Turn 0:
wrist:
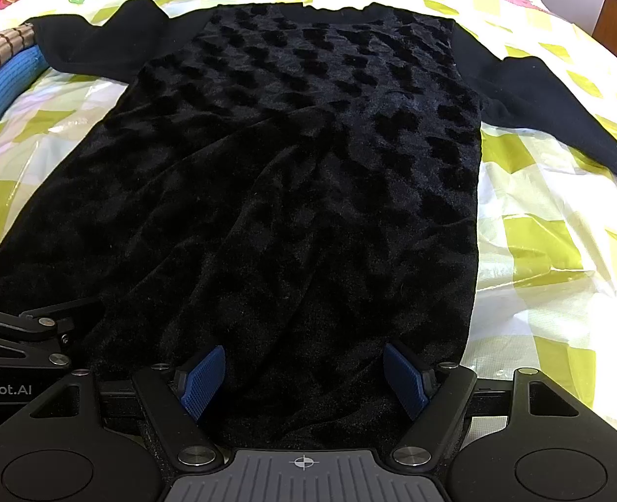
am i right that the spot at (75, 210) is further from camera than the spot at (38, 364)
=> yes
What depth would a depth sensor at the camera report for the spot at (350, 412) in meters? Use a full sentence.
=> The range from the camera to the spot at (350, 412) is 0.152 m.
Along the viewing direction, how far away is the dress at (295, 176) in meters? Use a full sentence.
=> The dress at (295, 176) lies at roughly 0.223 m from the camera.
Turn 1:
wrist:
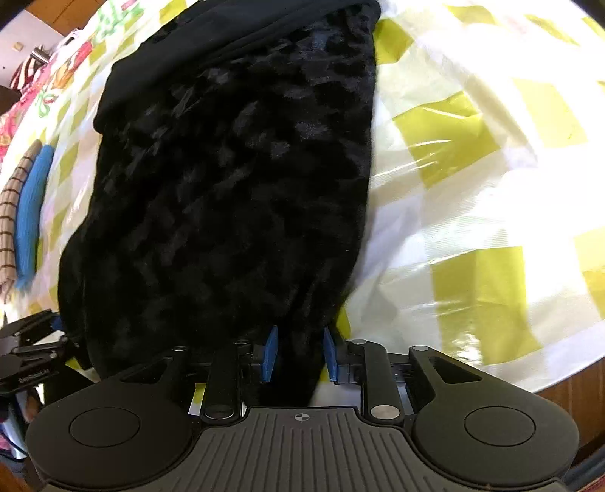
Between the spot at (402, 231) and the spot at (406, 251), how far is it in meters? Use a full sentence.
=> The Euclidean distance from the spot at (406, 251) to the spot at (402, 231) measures 0.012 m.
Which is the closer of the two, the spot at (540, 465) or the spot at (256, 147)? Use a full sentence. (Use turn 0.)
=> Of the spot at (540, 465) and the spot at (256, 147), the shallower in depth is the spot at (540, 465).
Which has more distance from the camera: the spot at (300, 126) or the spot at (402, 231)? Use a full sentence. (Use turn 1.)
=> From the camera's viewpoint, the farther of the spot at (402, 231) and the spot at (300, 126) is the spot at (300, 126).
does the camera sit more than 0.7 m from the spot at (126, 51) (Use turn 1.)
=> no
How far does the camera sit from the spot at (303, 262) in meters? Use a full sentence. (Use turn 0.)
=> Relative to the camera, the spot at (303, 262) sits at a depth of 0.190 m.
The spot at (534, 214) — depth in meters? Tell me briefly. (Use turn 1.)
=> The depth of the spot at (534, 214) is 0.107 m.
